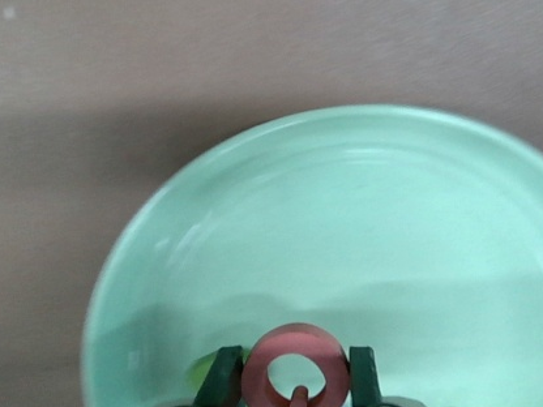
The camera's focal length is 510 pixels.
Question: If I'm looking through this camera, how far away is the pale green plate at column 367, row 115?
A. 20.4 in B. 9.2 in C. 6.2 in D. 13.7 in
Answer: C

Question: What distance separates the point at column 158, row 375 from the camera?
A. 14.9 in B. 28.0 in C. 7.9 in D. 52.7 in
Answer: C

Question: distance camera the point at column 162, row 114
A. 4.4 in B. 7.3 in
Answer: B

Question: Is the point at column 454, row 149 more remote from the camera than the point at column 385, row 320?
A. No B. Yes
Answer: A

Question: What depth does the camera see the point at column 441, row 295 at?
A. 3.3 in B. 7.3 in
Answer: B

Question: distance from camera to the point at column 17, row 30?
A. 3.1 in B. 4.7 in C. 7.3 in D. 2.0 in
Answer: C

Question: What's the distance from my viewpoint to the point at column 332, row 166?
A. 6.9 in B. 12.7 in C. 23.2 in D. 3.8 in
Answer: A

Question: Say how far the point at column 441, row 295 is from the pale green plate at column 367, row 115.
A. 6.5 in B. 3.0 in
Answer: B

